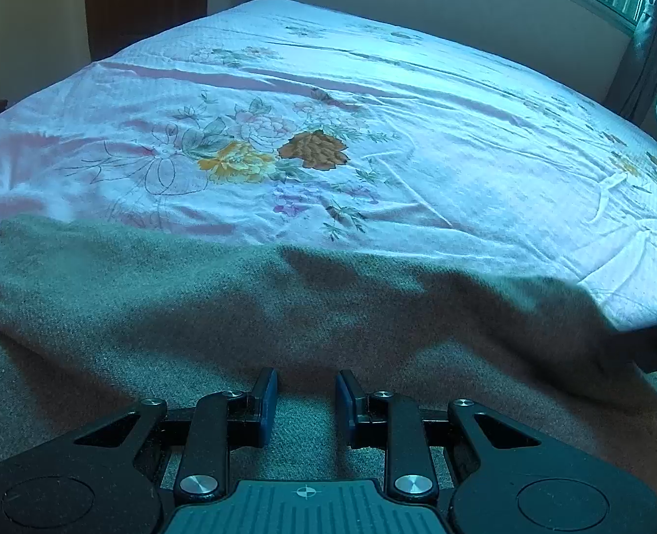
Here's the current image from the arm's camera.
Check if the surface at column 224, row 41 is closer to camera than the surface at column 146, row 96. Write 1 for yes and 0 for no.

0

Check if the surface at column 292, row 286 is closer to camera than the surface at column 207, row 3. Write 1 for yes and 0 for no.

1

Check if the surface at column 132, row 4 is closer to camera than the surface at column 411, row 31. Write 1 for yes and 0 for no.

0

Please report the distance between the lens and the surface at column 553, row 294. I need it in cm. Leave out the unit.

16.9

dist the surface at column 207, row 3 to the surface at column 224, row 41? I need it in cm. Leave out the unit.

129.9

Find the real distance, not the image one, between the surface at column 146, row 96 and the surface at column 132, row 4. I need it in cm. Leave out the unit.

181.3

